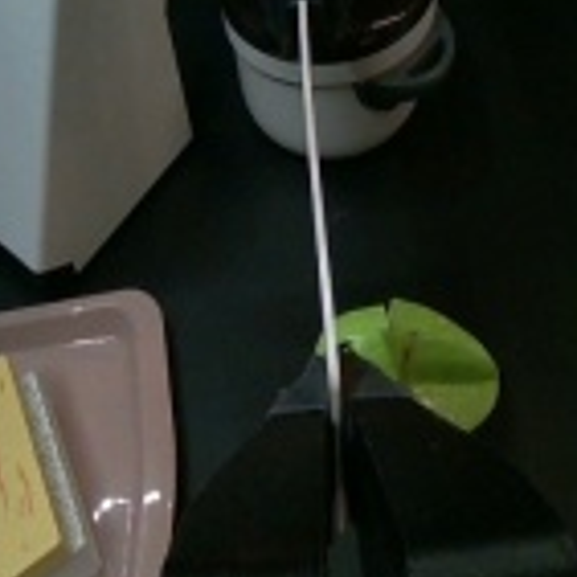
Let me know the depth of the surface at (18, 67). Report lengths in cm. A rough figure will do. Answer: 32 centimetres
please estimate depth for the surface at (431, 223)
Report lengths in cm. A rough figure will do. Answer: 34 centimetres
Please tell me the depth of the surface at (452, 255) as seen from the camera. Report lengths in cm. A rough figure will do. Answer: 33 centimetres
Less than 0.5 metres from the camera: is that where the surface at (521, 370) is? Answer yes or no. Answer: yes
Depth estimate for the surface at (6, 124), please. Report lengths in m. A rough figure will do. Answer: 0.33 metres
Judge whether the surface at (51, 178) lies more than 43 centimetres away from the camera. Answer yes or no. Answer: no
